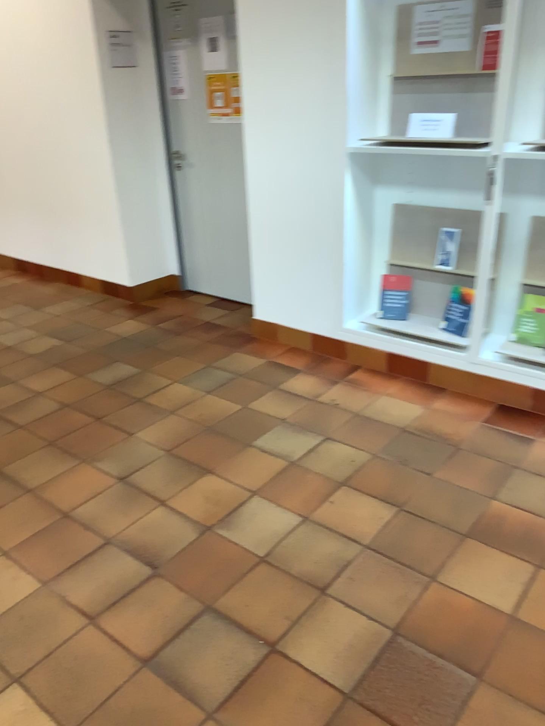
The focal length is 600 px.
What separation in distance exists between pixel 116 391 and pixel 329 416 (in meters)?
1.15

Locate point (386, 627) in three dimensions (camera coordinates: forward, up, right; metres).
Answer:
(1.76, -0.79, 0.34)

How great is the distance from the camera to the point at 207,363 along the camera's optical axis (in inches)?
138

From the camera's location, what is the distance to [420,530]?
84.5 inches

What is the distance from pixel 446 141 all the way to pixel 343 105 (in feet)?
1.81

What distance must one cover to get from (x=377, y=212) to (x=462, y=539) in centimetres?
190

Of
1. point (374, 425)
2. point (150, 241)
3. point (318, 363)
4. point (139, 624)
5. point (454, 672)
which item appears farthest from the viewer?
point (150, 241)

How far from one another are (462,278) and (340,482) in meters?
1.39

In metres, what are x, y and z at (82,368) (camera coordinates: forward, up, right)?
(3.47, -0.08, -1.09)

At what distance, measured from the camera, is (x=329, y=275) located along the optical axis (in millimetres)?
3408

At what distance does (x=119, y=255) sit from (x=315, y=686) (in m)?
3.51

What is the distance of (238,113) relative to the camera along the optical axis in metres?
3.74

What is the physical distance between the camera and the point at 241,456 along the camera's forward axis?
2.61 m

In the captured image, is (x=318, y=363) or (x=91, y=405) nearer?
(x=91, y=405)

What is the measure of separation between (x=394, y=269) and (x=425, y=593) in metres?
1.96

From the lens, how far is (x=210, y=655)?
1.69m

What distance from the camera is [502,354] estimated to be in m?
3.04

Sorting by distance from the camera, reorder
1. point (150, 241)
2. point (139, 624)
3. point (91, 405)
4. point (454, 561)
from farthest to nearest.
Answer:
point (150, 241) > point (91, 405) > point (454, 561) > point (139, 624)

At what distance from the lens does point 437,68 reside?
9.48 ft

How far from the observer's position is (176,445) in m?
2.71

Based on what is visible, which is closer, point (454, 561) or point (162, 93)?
point (454, 561)

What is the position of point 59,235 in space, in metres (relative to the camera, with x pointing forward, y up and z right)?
(4.62, 0.92, -1.62)

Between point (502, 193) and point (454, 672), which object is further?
point (502, 193)
